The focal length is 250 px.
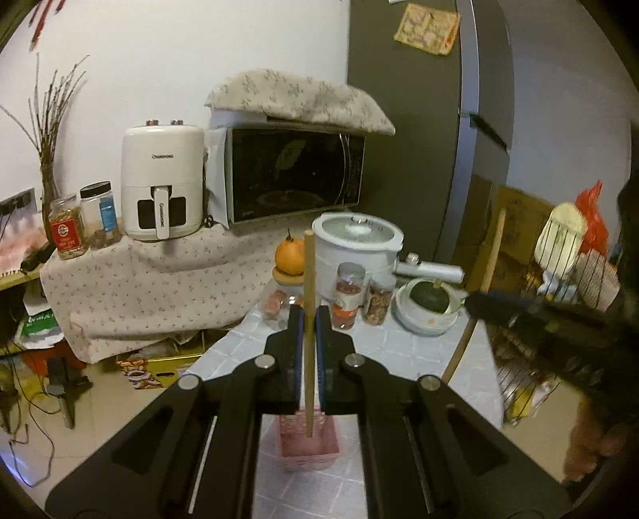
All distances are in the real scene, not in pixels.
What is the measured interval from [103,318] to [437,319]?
83.1 cm

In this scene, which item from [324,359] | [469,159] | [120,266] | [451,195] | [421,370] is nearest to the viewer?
[324,359]

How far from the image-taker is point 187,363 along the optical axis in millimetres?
563

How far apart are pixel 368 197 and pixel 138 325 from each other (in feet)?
3.14

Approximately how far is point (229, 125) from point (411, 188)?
0.65 metres

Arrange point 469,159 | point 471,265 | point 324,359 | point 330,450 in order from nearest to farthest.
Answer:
1. point 324,359
2. point 330,450
3. point 469,159
4. point 471,265

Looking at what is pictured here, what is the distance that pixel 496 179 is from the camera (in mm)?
881

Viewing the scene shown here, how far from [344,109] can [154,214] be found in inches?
22.97

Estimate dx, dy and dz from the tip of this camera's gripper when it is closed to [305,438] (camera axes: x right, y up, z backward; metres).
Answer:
(-0.004, -0.249, -0.163)

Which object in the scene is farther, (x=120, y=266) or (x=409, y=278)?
(x=409, y=278)

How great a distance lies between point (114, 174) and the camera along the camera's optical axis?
58.1 centimetres

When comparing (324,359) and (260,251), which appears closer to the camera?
(324,359)

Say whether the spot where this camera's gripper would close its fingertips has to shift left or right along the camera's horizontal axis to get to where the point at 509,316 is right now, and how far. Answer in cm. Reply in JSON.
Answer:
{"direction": "right", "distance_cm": 11.0}

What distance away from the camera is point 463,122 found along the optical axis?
1.931ft

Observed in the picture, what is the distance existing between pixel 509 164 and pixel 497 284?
74.6 cm

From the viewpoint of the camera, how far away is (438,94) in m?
0.62

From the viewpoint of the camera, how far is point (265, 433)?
11.75 inches

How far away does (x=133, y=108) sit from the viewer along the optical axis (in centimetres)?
53.5

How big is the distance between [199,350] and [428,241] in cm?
85.7

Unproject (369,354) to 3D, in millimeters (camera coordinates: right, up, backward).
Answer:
(126, -212, -464)

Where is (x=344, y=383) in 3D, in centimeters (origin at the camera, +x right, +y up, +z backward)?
(1.1, -4.2, -7.0)

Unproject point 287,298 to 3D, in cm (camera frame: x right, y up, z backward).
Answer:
(-4.3, -9.7, -49.9)

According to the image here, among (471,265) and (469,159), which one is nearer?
(469,159)

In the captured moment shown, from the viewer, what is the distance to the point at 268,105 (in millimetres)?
478

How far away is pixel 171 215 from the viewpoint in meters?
0.53

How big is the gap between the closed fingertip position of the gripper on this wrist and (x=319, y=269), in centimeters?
47.0

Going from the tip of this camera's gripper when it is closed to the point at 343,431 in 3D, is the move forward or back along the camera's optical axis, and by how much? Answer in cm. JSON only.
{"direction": "forward", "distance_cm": 17.9}
